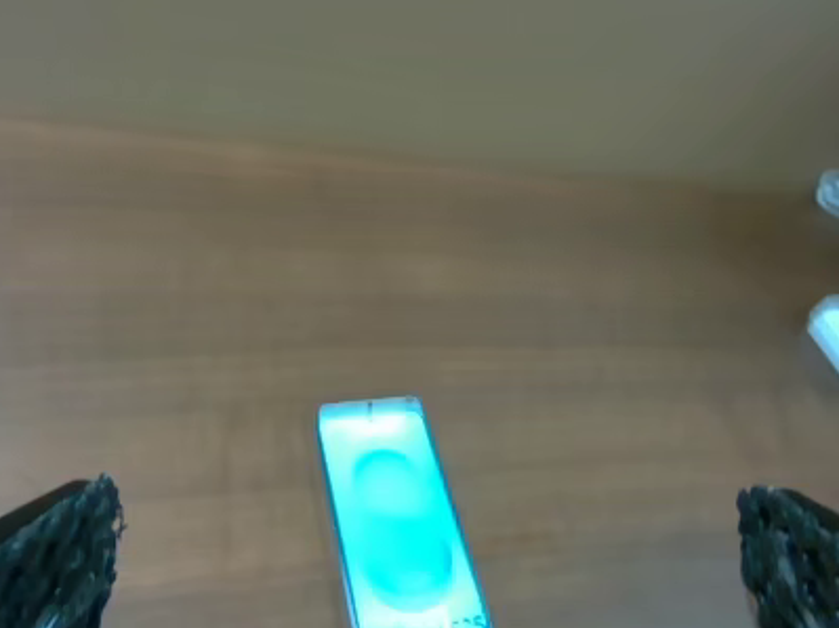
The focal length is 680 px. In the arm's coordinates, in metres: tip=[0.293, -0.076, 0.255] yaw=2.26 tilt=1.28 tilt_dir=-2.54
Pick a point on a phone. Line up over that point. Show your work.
Phone: at (413, 591)
Going straight down, the gripper lands: below the image
Error right in the image ≈ 0.063 m
Error up in the image ≈ 0.097 m
Image right, in the arm's axes = (cos(yaw), sin(yaw)) = (cos(2.26), sin(2.26)) = (-0.636, 0.772)
Image up, in the arm's axes = (-sin(yaw), cos(yaw)) = (-0.772, -0.636)
Move = error right × image right + error up × image up = 0.063 × (-0.636, 0.772) + 0.097 × (-0.772, -0.636) = (-0.115, -0.013) m
New position = tip + move = (0.293, -0.076) + (-0.115, -0.013) = (0.178, -0.089) m
Length of the move = √((-0.115)² + (-0.013)²) = 0.116 m
Lined up before the move (within 0.02 m)? 0.116 ≥ 0.02, so no
